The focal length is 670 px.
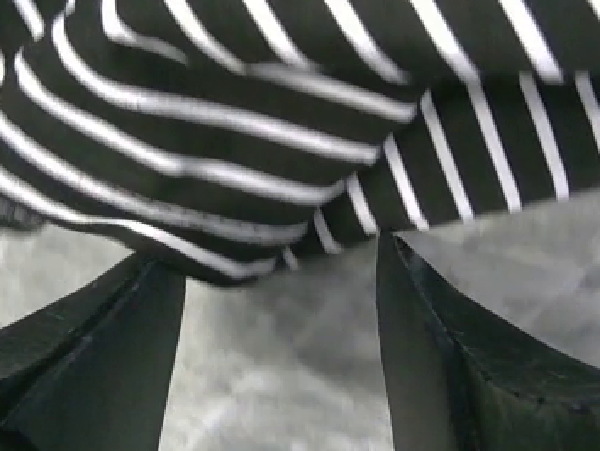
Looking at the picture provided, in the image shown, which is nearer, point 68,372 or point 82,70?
point 68,372

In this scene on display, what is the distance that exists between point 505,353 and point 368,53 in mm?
52

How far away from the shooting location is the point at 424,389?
0.296 ft

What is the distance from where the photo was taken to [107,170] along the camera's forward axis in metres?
0.13

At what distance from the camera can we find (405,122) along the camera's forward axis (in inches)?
5.18

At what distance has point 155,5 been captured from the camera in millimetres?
113

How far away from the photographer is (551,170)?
0.14 meters

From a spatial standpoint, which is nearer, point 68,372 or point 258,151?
point 68,372

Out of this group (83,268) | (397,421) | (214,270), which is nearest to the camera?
(397,421)

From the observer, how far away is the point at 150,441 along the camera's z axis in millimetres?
123

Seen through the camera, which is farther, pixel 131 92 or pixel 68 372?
pixel 131 92

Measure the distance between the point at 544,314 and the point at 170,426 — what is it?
0.334 ft

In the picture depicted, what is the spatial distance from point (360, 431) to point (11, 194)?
0.10m

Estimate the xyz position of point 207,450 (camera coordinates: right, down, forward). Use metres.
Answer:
(-0.025, 0.060, 0.185)

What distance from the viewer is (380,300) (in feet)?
0.46

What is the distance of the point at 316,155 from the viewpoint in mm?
127

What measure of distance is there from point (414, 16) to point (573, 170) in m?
0.06

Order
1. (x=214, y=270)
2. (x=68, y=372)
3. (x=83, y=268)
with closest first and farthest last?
(x=68, y=372) < (x=214, y=270) < (x=83, y=268)

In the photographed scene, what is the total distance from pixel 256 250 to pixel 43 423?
0.07 m

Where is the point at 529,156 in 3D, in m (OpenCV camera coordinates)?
(0.049, -0.015, 0.140)

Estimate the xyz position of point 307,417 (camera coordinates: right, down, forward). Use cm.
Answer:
(0.2, 4.9, 17.6)

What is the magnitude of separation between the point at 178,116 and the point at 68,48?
0.02m

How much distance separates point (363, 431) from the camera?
17.4 cm
